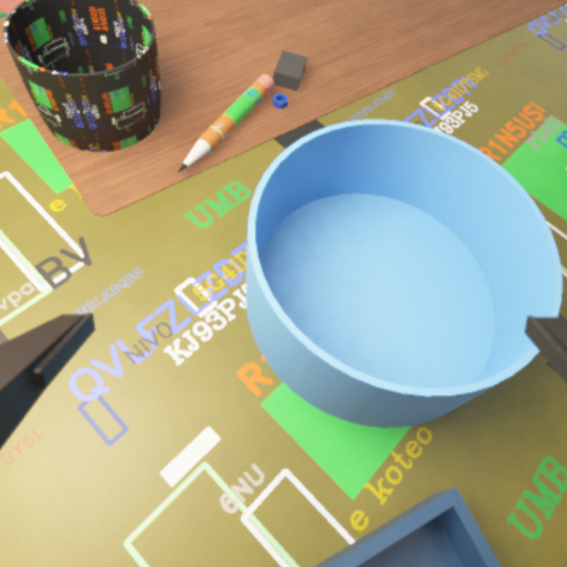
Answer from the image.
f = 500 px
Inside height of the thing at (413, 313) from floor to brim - 80 mm
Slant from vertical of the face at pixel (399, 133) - 1°
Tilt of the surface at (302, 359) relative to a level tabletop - 89°
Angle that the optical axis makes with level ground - 62°
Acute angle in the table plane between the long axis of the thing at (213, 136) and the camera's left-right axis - 59°
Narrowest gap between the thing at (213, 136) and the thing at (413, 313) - 83 mm
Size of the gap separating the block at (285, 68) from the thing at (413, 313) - 124 mm
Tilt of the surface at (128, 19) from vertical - 1°
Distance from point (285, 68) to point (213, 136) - 111 mm
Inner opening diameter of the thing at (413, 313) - 189 mm
